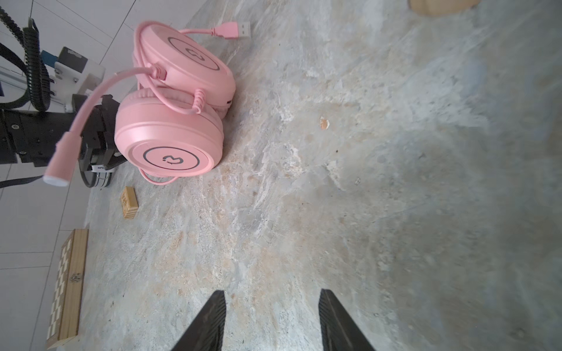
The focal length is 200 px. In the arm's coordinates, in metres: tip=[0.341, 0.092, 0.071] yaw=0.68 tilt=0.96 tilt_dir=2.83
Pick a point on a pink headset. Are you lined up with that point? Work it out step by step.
Pink headset: pixel (168, 123)
Going straight down, the gripper lands at: (321, 284)
Offset right in the image: about -0.098 m
Offset up in the image: about 0.123 m
Image right, in the arm's axes = (cos(yaw), sin(yaw)) = (cos(0.68), sin(0.68)) = (0.778, 0.629)
Image up, in the arm's axes = (-sin(yaw), cos(yaw)) = (-0.629, 0.778)
Move = offset right * image right + offset up * image up = -0.098 * (0.778, 0.629) + 0.123 * (-0.629, 0.778) = (-0.154, 0.034) m
Target = tip + move = (0.341, 0.092) + (-0.154, 0.034) = (0.187, 0.126) m
Distance to move = sqrt((-0.154)^2 + 0.034^2) = 0.158 m
Lined up (within 0.02 m)? 0.158 >= 0.02, so no
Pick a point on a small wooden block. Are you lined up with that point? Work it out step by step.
Small wooden block: pixel (129, 204)
Going straight down, the gripper lands at: (321, 284)
Offset right in the image: about -0.353 m
Offset up in the image: about 0.101 m
Image right, in the arm's axes = (cos(yaw), sin(yaw)) = (cos(0.68), sin(0.68)) = (0.778, 0.629)
Image up, in the arm's axes = (-sin(yaw), cos(yaw)) = (-0.629, 0.778)
Move = offset right * image right + offset up * image up = -0.353 * (0.778, 0.629) + 0.101 * (-0.629, 0.778) = (-0.338, -0.143) m
Target = tip + move = (0.341, 0.092) + (-0.338, -0.143) = (0.003, -0.051) m
Distance to move = sqrt((-0.338)^2 + (-0.143)^2) = 0.367 m
Lined up (within 0.02 m)? 0.367 >= 0.02, so no
